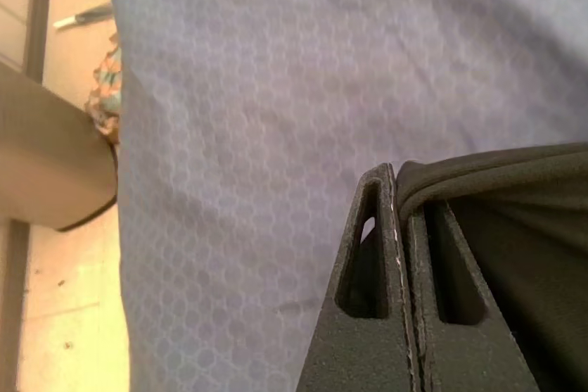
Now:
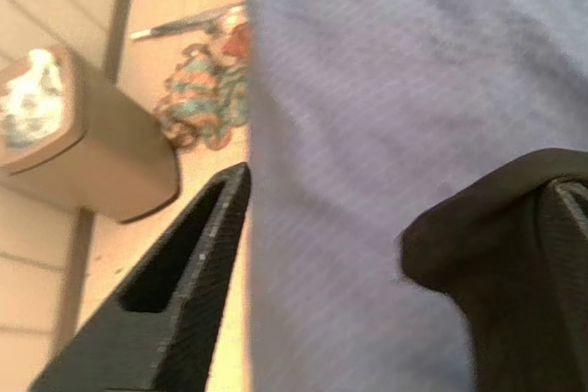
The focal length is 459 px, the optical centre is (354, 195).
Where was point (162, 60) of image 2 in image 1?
[90, 49]
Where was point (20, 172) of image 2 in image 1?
out of view
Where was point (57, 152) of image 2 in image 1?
out of view
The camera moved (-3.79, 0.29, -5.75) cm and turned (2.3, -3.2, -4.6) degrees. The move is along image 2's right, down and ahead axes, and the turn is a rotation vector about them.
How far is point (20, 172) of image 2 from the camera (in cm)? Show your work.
Same point in image 1: out of view, so can't triangulate
Depth ≈ 78.0 cm
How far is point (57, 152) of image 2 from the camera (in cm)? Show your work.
Same point in image 1: out of view, so can't triangulate
Depth ≈ 78.9 cm
